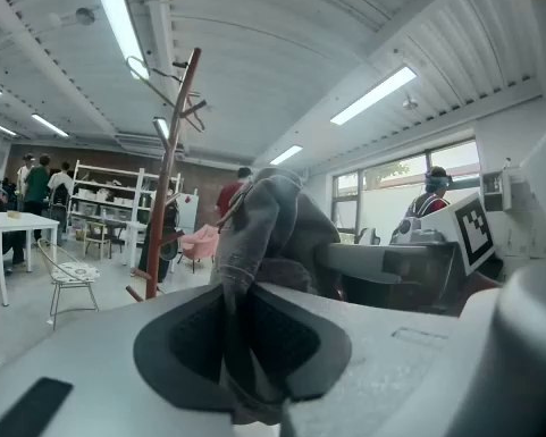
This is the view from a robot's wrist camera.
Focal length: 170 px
Operator: From this vantage point, how far off is the point at (232, 320)?
Robot: 0.10 m
Operator: Which object lies further away from the lens, the point at (384, 166) or the point at (335, 179)?
Robot: The point at (335, 179)
Operator: For the point at (285, 146) and the point at (106, 295), whose distance to the camera is larger?
Robot: The point at (285, 146)
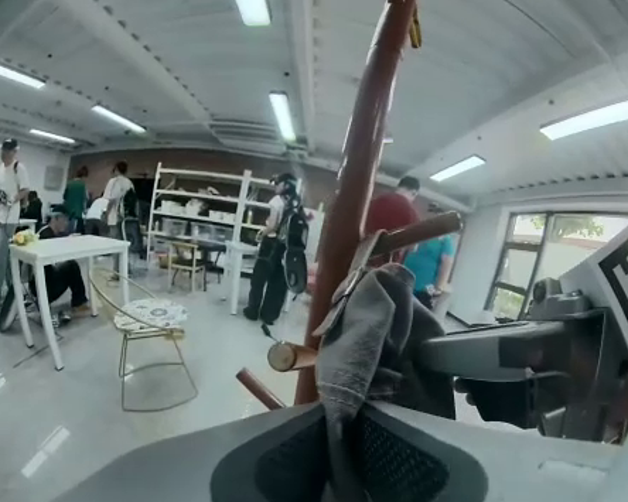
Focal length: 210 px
Operator: From this vantage point, how far off is the pole located at (355, 198)?
Robot: 0.17 m
Operator: Which object lies further away from the lens, the point at (519, 173) or the point at (365, 188)?
Robot: The point at (519, 173)
Operator: For the point at (524, 139) and the point at (324, 204), whose distance to the camera is larger?
Robot: The point at (324, 204)
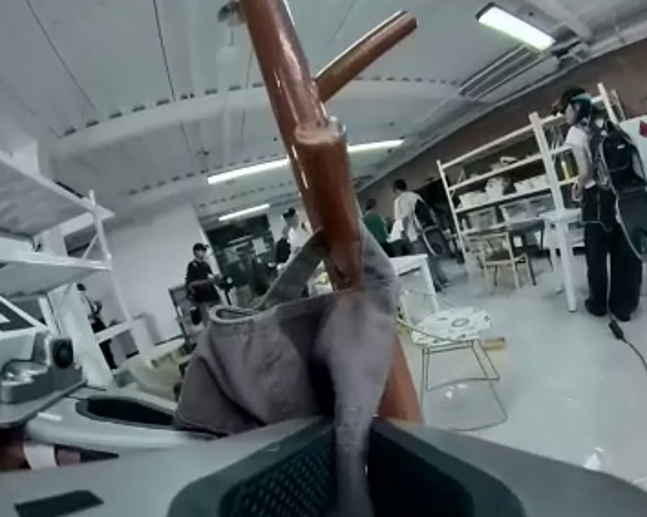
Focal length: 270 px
Operator: From this vantage point, how far off is the cap located at (278, 357)?
Robot: 0.12 m
Operator: Which object lies further away from the lens, the point at (602, 364) or the point at (534, 106)?
Robot: The point at (534, 106)
Operator: For the point at (523, 94) and the point at (139, 430), whose distance to the camera is larger?
Robot: The point at (523, 94)
